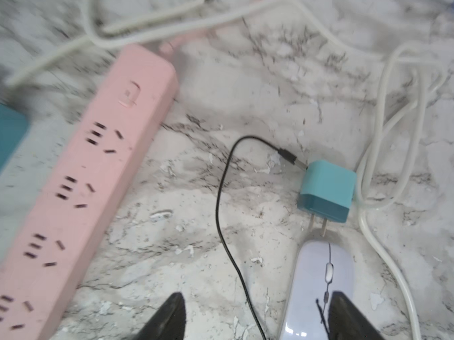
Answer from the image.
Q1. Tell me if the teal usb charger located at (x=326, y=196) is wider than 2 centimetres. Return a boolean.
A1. true

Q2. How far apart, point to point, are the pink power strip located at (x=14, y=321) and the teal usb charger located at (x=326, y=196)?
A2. 24.0 centimetres

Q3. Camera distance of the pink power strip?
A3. 15.2 centimetres

